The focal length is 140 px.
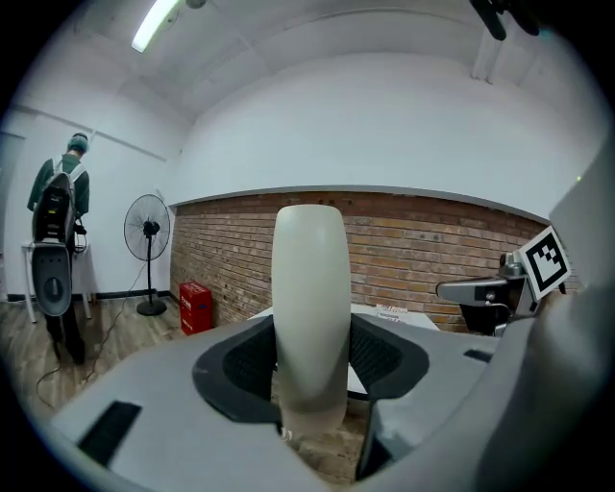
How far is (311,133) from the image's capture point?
2.794 feet

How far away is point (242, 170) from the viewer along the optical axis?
3.463 ft

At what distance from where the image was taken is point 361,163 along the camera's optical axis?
726 millimetres

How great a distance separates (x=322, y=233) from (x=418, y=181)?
2.708 feet

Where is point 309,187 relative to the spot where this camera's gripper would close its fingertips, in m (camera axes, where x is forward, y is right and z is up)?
(0.759, -0.005, 0.414)

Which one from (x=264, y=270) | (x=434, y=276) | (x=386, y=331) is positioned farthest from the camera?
(x=264, y=270)

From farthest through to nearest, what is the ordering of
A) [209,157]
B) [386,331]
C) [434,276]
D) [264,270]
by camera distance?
1. [209,157]
2. [264,270]
3. [434,276]
4. [386,331]

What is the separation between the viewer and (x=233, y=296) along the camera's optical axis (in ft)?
3.86

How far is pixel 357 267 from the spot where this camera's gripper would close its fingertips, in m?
0.79

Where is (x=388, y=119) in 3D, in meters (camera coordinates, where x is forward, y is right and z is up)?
(0.668, 0.494, 0.787)

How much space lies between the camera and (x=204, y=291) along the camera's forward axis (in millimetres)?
1139

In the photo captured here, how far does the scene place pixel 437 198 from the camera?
687 mm

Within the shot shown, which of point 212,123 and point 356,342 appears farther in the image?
point 212,123

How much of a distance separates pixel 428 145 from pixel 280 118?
1.11 metres

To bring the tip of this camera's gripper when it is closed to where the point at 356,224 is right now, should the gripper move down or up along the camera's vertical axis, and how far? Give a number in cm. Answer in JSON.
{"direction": "up", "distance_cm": 18.3}

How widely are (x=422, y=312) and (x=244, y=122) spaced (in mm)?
2159

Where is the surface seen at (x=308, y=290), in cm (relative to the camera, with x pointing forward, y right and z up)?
(9.1, 0.0, -2.9)

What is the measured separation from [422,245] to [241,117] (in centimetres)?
199.7

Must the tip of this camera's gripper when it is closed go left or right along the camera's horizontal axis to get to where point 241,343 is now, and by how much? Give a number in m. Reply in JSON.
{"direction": "left", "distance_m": 0.042}

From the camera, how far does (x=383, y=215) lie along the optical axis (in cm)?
80.5

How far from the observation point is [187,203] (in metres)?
1.49

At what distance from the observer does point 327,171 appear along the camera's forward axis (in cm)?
79.6

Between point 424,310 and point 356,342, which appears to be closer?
point 356,342

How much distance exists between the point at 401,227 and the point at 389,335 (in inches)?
34.38

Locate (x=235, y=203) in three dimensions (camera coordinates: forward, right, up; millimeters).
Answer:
(1246, -687, 396)

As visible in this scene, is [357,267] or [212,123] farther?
[212,123]

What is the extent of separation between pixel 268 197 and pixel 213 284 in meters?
1.04
